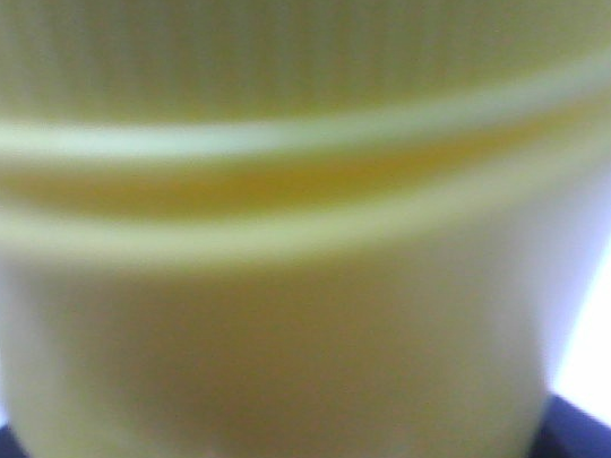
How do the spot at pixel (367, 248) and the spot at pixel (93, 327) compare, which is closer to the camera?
spot at pixel (93, 327)

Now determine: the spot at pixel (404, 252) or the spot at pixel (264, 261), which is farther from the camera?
spot at pixel (264, 261)

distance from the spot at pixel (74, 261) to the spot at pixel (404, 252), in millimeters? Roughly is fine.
162

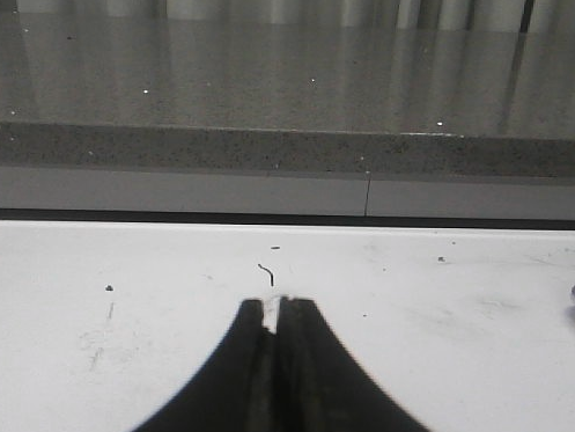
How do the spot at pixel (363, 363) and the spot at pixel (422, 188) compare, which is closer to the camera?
spot at pixel (363, 363)

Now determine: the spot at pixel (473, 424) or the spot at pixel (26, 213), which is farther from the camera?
spot at pixel (26, 213)

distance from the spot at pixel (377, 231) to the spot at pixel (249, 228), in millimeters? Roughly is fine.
123

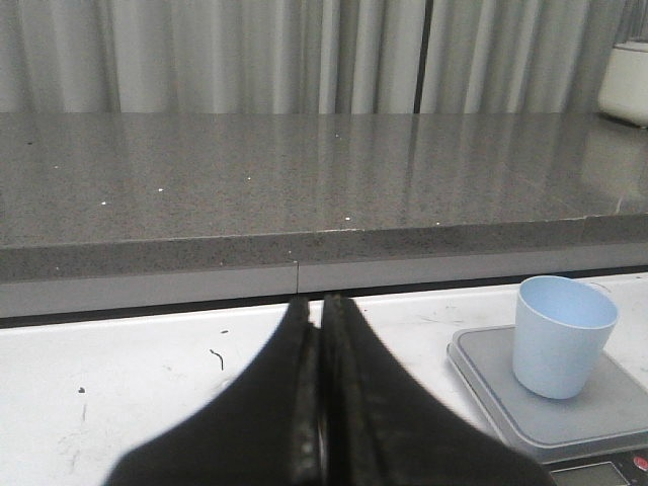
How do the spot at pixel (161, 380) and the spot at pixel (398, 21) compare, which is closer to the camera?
spot at pixel (161, 380)

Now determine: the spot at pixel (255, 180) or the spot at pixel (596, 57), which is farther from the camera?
spot at pixel (596, 57)

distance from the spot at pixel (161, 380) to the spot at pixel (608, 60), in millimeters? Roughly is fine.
1278

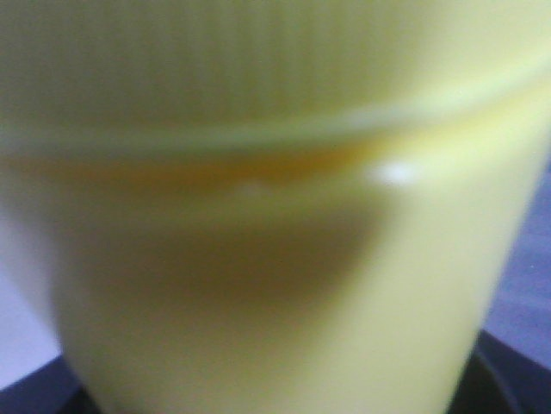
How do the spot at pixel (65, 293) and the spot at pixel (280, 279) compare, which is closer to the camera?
spot at pixel (280, 279)

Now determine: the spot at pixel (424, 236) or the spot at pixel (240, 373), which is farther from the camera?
spot at pixel (424, 236)

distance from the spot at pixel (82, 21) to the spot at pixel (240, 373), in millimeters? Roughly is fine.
286

